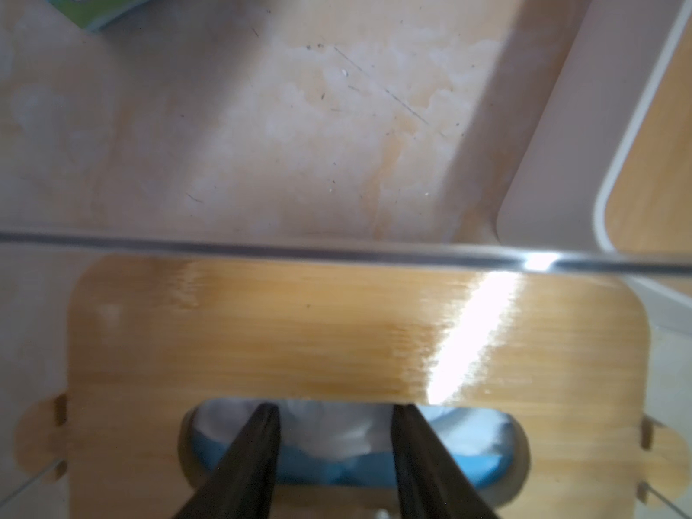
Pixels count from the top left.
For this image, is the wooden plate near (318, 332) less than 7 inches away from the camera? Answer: yep
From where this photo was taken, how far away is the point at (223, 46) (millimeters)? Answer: ~138 millimeters
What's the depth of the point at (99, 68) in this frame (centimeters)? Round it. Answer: ~14 centimeters
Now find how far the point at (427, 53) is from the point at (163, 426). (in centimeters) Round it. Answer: ~17 centimeters
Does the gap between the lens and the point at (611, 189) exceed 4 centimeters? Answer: yep
